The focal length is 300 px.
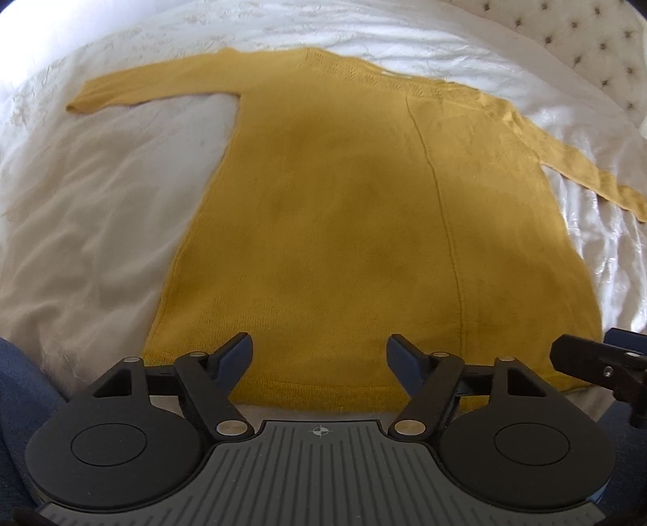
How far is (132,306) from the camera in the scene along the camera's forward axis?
0.178 m

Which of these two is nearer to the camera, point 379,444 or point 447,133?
point 379,444

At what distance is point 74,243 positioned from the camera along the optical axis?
0.634ft

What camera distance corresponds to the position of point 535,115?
0.407 m

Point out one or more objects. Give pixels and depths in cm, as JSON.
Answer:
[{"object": "yellow sweater", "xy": [363, 226], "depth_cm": 22.5}, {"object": "bed", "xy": [81, 226], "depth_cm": 20.1}]

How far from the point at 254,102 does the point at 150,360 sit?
277mm

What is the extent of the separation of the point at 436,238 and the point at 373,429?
0.194 metres

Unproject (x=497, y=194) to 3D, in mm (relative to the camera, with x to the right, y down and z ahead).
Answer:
(181, -77, 262)

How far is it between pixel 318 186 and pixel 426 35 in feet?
1.888

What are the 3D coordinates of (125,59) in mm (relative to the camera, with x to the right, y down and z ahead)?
(-349, -379, 355)

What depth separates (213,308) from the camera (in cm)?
18.1

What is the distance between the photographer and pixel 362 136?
0.280 m

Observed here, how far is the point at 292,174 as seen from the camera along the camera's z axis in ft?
0.800

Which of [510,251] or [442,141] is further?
[442,141]

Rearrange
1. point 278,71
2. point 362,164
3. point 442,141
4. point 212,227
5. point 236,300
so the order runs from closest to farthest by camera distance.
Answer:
1. point 236,300
2. point 212,227
3. point 362,164
4. point 442,141
5. point 278,71

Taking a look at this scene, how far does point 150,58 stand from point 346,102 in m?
0.361

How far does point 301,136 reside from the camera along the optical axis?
0.270 metres

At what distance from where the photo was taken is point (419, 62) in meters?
0.420
